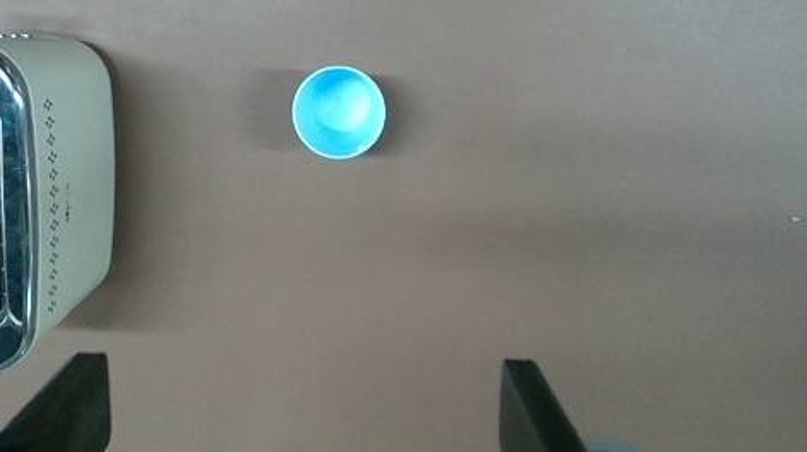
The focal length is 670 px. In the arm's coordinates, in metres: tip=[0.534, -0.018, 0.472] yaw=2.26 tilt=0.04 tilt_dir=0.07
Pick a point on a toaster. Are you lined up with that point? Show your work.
Toaster: pixel (2, 115)
Going straight down, the gripper lands at: (348, 156)
Offset right in the image ~ -0.237 m
Offset up in the image ~ 0.050 m
Image right, in the arm's axes = (cos(yaw), sin(yaw)) = (cos(2.26), sin(2.26)) = (-0.636, 0.772)
Image up, in the arm's axes = (-sin(yaw), cos(yaw)) = (-0.772, -0.636)
Move = offset right * image right + offset up * image up = -0.237 * (-0.636, 0.772) + 0.050 * (-0.772, -0.636) = (0.112, -0.215) m
New position = tip + move = (0.534, -0.018) + (0.112, -0.215) = (0.646, -0.233) m
Distance to move = sqrt(0.112**2 + (-0.215)**2) = 0.242 m
Lined up (within 0.02 m)? 0.242 >= 0.02, so no
